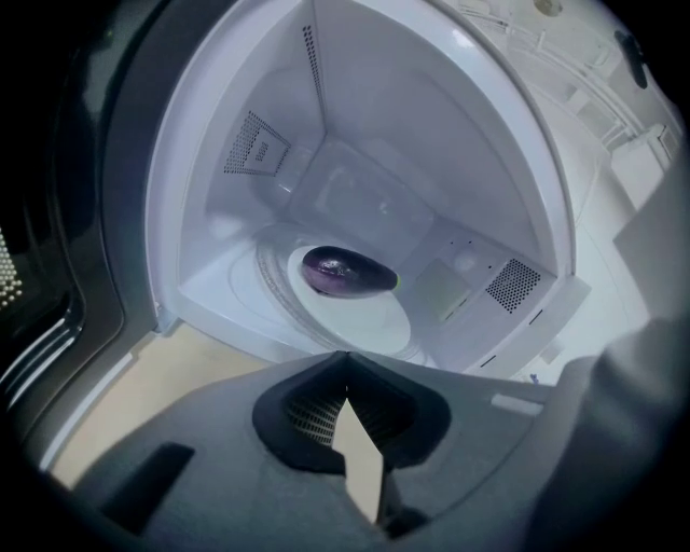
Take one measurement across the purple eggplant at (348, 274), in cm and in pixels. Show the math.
True size ~ 4.3 cm
Opposite edges: (341, 298), (355, 252)
Size in pixels = sqrt((355 - 341)**2 + (298 - 252)**2) = 48 px
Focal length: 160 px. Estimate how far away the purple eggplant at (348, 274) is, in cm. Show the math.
Depth = focal length * true size / size in pixels = 160 * 4.3 / 48 = 14.3 cm
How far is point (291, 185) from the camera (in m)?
0.27
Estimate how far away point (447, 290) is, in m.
0.23
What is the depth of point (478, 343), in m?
0.15
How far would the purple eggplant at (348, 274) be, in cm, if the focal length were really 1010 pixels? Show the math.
Depth = focal length * true size / size in pixels = 1010 * 4.3 / 48 = 90.5 cm
